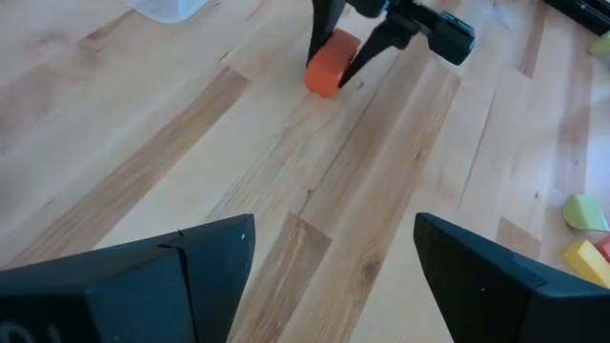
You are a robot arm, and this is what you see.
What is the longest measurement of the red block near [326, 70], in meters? Approximately 0.064 m.
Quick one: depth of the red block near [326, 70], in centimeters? Roughly 27.9 cm.
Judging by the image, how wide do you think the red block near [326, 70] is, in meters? 0.031 m wide.
